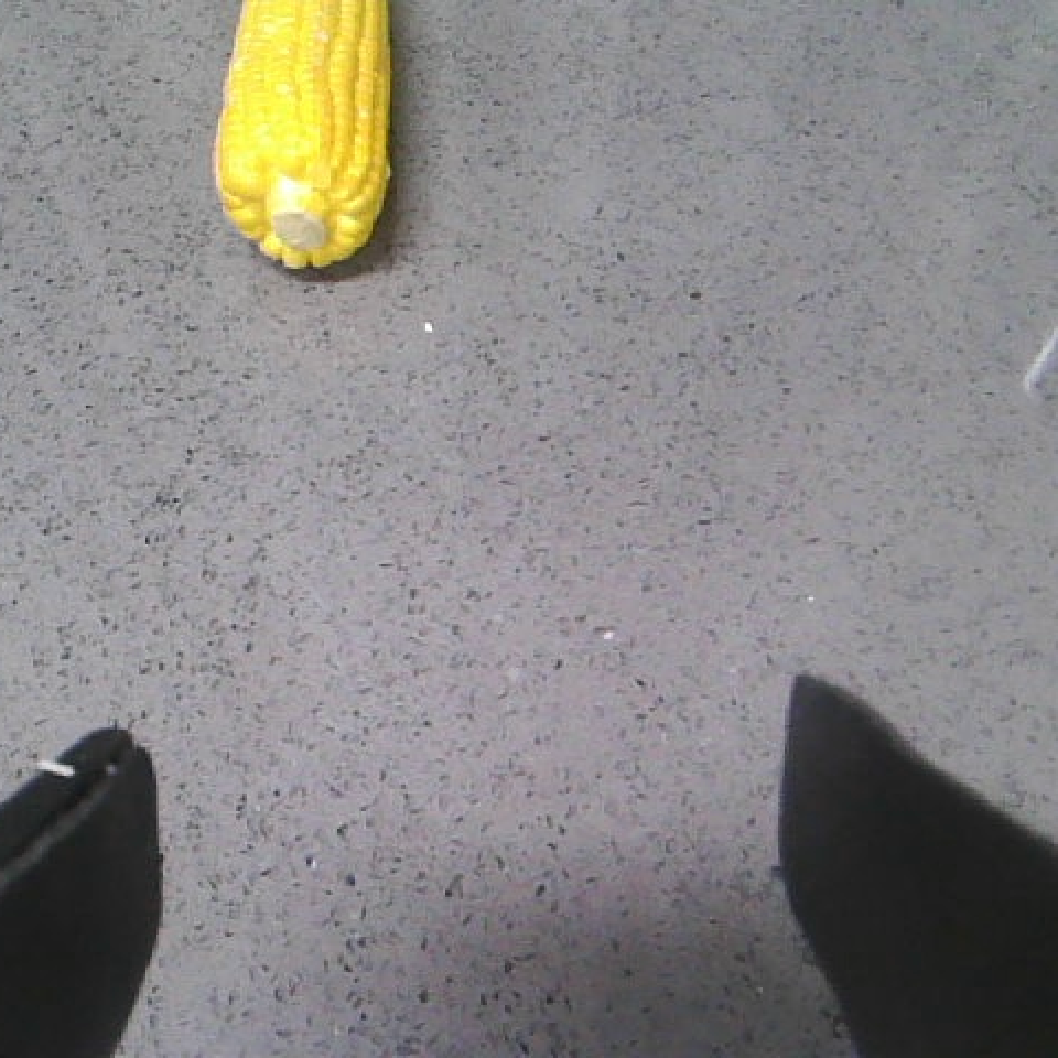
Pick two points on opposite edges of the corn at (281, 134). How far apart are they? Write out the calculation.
Physical span ≈ 4.9 cm
Edges: (219, 134), (386, 134)
Apparent span = 386 - 219 = 167 px
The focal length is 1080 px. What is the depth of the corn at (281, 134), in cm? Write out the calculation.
Depth = focal length × physical span / apparent span = 1080 × 4.9 / 167 = 31.7 cm
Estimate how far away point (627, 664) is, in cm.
26.9
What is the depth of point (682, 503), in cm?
29.4
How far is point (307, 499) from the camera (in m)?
0.294
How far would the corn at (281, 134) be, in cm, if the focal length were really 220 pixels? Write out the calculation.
Depth = focal length × physical span / apparent span = 220 × 4.9 / 167 = 6.5 cm
